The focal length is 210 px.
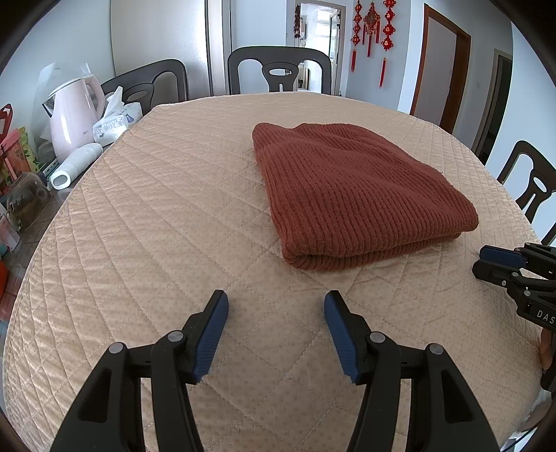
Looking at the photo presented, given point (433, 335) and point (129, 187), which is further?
point (129, 187)

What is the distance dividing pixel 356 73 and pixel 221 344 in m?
3.53

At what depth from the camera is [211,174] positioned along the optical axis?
0.22 metres

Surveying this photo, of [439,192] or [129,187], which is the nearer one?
[439,192]

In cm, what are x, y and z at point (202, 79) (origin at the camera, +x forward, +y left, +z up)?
(79.5, 35.8, 78.3)

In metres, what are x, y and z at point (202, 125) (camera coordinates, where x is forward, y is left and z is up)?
(0.333, 0.131, 0.204)

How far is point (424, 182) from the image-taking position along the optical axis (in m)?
0.15

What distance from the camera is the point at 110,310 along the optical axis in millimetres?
111

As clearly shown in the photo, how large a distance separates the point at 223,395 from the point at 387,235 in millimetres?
131

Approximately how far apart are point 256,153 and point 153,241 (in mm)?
131

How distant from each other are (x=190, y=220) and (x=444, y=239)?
23.0 cm

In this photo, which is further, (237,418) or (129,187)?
(129,187)

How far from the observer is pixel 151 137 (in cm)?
31.6

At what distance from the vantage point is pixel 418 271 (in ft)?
0.45

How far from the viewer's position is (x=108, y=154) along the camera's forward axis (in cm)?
28.2

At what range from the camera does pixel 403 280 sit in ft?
0.43

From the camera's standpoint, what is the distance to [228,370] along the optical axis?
0.313 ft
